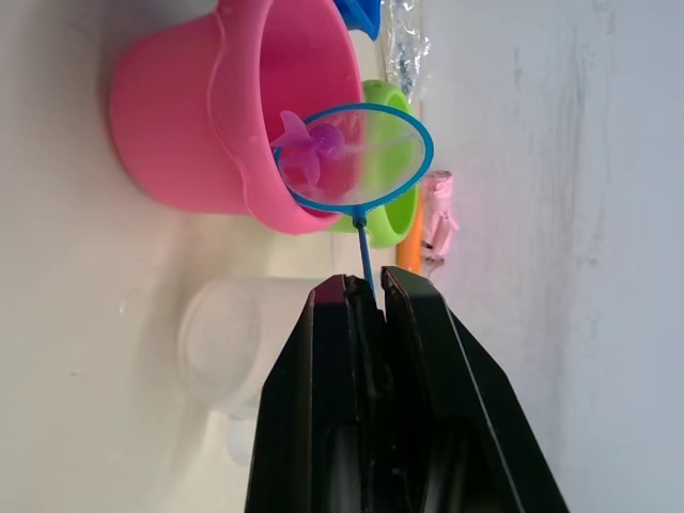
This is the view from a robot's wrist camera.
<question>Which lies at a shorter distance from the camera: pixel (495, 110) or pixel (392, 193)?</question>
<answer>pixel (392, 193)</answer>
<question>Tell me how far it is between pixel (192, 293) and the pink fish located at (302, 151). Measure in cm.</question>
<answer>11</answer>
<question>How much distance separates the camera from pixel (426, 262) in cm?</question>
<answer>76</answer>
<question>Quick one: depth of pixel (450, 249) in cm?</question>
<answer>75</answer>
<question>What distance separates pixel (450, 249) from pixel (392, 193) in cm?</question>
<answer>60</answer>
